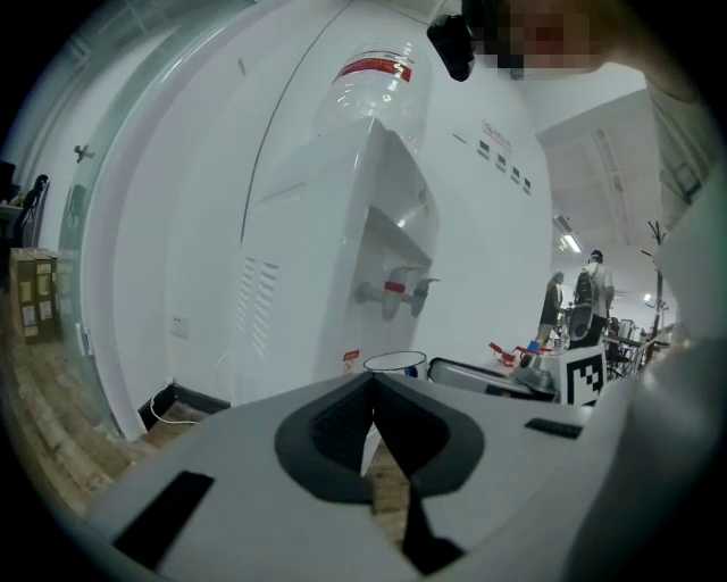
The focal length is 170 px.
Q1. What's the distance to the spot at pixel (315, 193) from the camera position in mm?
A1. About 161 mm.

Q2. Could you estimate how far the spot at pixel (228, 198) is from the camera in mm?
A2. About 416 mm.

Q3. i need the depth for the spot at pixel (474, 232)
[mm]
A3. About 645 mm.

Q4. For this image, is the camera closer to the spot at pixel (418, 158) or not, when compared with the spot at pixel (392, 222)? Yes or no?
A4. No.

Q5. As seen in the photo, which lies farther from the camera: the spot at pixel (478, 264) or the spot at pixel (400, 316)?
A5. The spot at pixel (478, 264).

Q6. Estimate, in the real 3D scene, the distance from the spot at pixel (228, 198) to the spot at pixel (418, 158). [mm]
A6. About 685 mm.

